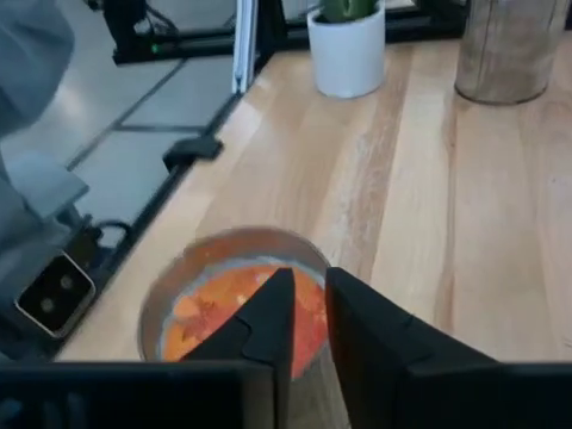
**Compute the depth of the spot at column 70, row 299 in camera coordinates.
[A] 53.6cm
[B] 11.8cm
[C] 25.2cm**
C

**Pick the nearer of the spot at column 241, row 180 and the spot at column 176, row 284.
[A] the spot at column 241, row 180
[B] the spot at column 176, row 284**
B

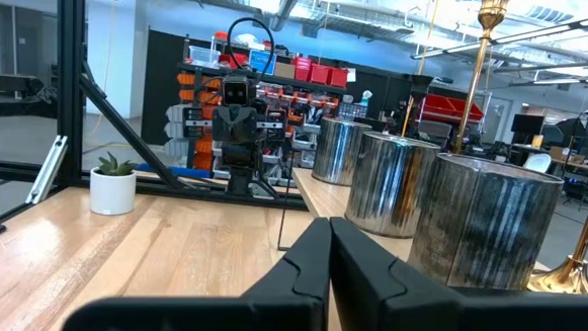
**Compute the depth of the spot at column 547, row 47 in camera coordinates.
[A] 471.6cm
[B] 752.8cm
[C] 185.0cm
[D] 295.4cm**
A

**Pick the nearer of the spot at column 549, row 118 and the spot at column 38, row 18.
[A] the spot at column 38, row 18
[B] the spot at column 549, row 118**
A

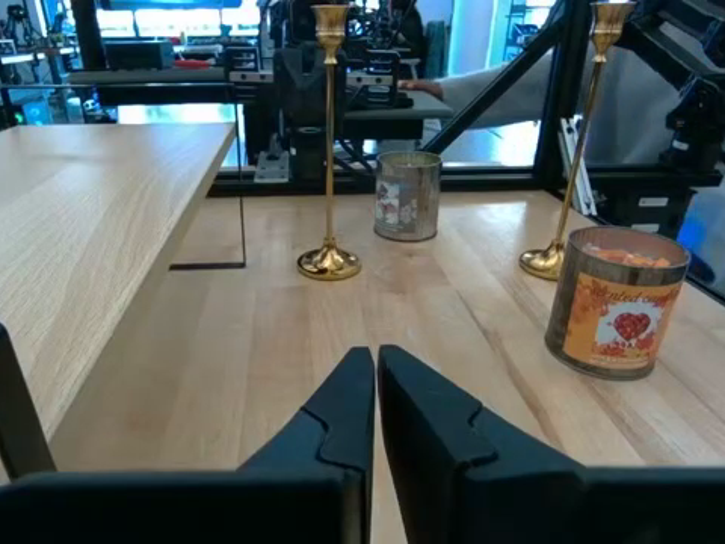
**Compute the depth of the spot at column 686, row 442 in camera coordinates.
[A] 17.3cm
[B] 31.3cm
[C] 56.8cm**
B

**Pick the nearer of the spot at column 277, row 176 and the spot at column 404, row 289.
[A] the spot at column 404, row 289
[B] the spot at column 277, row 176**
A

